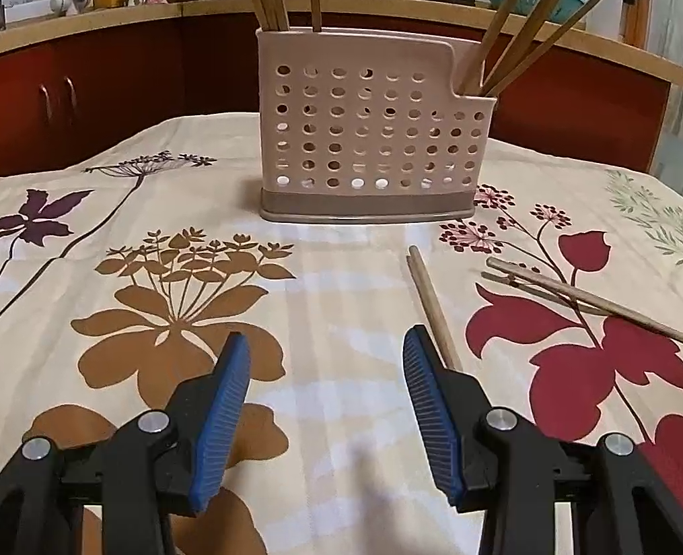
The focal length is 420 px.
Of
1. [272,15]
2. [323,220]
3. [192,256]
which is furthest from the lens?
[323,220]

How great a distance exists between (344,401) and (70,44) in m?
0.83

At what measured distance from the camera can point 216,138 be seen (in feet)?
1.69

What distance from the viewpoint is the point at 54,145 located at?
633mm

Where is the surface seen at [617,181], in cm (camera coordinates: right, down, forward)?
(38.0, -12.1, 46.1)

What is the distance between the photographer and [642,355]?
0.21 meters

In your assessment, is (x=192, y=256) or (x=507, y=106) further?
(x=507, y=106)

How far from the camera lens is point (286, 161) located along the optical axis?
29.7 cm

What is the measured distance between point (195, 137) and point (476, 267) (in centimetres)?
42.6

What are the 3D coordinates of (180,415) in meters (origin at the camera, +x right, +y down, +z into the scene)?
(-0.036, 0.032, 0.084)

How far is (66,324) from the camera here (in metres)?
0.21

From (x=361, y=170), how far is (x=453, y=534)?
0.25 m

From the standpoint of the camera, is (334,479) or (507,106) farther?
(507,106)

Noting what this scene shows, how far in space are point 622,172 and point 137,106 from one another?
0.98 meters

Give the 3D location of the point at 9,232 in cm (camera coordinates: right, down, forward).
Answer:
(-30.0, -3.3, 28.2)

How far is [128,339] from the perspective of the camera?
0.21m

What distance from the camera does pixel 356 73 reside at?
0.25 meters

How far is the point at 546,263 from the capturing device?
0.30 meters

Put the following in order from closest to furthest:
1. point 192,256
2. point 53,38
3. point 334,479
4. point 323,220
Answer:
point 334,479, point 192,256, point 323,220, point 53,38

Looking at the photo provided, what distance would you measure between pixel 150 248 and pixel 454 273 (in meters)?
0.22

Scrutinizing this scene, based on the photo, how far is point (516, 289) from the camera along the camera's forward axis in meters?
0.27

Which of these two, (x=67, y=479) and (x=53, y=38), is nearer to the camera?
(x=67, y=479)

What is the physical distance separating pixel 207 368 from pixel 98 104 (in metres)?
0.78
